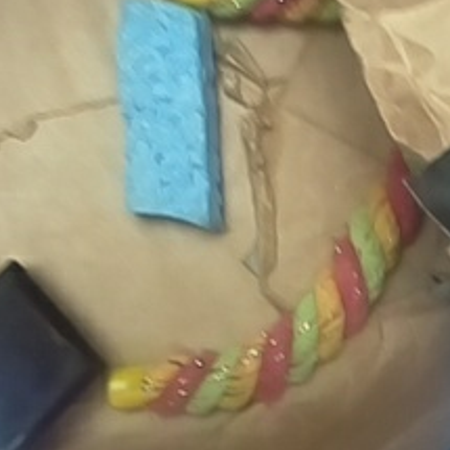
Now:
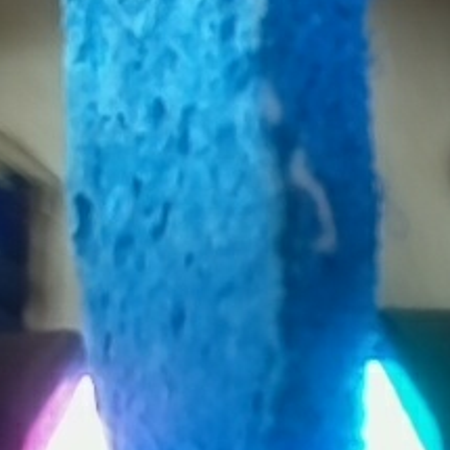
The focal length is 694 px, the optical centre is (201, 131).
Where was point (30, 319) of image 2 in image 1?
out of view
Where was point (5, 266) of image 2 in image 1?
out of view
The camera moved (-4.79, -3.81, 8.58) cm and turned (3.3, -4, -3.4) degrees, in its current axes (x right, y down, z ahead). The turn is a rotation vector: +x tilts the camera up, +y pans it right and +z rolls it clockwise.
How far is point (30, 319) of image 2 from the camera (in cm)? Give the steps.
In image 1: out of view, so can't triangulate
Depth ≈ 14.9 cm
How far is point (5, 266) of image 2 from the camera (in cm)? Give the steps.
In image 1: out of view, so can't triangulate
Depth ≈ 14.1 cm
